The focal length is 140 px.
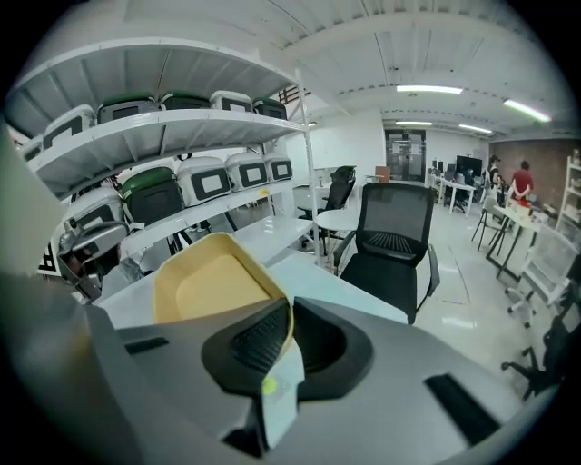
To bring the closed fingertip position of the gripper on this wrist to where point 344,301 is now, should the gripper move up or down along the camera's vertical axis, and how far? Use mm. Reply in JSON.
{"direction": "down", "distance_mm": 213}

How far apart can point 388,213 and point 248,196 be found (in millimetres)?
896

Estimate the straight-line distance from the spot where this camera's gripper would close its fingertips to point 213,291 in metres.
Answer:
0.090

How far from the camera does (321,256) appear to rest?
181.5 cm

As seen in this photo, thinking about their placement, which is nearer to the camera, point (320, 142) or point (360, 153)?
point (360, 153)

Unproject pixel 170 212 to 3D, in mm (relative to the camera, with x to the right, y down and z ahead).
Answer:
(-593, -92, 548)

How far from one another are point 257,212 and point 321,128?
3.642 m

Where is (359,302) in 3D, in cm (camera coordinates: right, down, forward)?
(25.8, 26.7, 44.0)

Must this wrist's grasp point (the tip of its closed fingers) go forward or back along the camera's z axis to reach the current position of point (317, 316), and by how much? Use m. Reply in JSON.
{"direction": "back", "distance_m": 0.030}

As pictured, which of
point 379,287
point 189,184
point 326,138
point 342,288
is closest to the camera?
point 342,288

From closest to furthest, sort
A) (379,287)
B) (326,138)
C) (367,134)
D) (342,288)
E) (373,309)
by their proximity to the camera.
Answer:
(373,309), (342,288), (379,287), (367,134), (326,138)

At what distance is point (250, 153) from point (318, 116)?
464.2 cm

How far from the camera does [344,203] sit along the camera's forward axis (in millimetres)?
1739

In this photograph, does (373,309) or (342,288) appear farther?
(342,288)

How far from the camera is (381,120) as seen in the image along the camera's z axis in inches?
113.76

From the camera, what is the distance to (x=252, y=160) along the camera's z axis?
84.9cm

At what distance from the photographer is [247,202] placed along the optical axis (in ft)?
2.255

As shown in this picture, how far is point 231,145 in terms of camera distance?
1076 millimetres

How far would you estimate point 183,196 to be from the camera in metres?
0.595

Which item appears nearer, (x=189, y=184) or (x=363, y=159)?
(x=189, y=184)

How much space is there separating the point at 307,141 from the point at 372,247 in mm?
984

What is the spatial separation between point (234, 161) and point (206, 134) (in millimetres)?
255

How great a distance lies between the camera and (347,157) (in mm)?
3997

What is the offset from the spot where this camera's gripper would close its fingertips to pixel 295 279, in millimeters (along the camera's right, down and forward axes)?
(32, 171, 504)

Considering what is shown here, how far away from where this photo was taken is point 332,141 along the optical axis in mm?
4023

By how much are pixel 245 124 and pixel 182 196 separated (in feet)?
1.789

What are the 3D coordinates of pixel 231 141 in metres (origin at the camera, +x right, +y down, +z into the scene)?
(-0.484, -0.746, 0.973)
